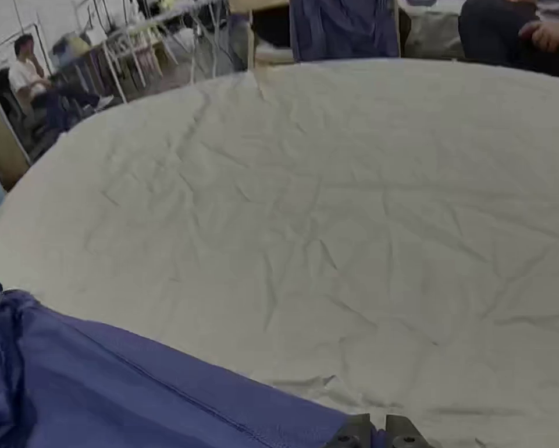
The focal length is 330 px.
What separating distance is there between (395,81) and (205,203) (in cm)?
42.7

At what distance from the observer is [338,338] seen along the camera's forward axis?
0.238 meters

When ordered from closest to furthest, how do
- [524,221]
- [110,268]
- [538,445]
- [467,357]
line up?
[538,445]
[467,357]
[524,221]
[110,268]

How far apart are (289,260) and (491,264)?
184 mm

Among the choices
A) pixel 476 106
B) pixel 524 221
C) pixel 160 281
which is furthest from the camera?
pixel 476 106

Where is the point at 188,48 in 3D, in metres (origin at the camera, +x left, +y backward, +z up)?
(1.397, -4.211, 2.402)

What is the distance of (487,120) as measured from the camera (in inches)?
16.40

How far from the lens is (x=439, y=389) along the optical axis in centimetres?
18.4

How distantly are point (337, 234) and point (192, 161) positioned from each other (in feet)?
0.985

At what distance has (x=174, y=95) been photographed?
869mm

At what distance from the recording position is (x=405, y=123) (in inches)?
17.69

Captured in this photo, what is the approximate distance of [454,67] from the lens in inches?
23.91

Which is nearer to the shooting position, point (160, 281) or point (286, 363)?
point (286, 363)

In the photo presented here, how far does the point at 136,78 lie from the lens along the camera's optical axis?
13.406 ft

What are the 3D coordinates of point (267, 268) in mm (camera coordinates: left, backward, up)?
(11, -311, -41)

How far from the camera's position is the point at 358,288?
0.265m

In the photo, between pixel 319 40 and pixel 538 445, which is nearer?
pixel 538 445

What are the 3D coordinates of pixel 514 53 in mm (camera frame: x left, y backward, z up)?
(-674, -777, 583)

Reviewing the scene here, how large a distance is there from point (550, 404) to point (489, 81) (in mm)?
617

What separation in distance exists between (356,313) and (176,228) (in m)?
0.250

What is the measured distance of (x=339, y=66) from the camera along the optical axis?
2.324ft

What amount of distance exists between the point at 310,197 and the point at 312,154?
93 millimetres

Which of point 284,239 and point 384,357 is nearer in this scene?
point 384,357
